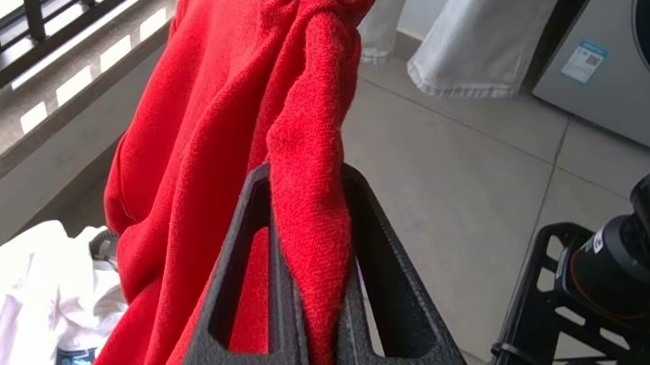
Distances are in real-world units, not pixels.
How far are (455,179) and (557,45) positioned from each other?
449mm

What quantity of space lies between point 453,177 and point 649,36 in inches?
20.06

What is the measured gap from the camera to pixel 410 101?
157.4 centimetres

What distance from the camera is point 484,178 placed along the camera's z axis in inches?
56.71

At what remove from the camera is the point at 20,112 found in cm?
92.0

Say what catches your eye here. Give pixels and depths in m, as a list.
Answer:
- white garment (29,340): 0.624 m

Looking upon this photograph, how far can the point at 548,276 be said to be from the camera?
683 mm

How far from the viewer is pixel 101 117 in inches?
42.59

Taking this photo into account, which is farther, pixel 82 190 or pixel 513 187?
pixel 513 187

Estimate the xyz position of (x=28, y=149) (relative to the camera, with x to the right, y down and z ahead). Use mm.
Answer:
(-479, -54, 912)

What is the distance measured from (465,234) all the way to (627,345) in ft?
2.225

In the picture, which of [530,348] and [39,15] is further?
[39,15]

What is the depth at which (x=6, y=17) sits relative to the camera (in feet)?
3.027

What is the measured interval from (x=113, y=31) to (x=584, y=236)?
877 millimetres

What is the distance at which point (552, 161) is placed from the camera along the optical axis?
152.9cm

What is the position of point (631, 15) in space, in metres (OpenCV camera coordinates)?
(0.653, -0.360, 1.381)

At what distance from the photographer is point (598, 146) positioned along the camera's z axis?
5.242 feet
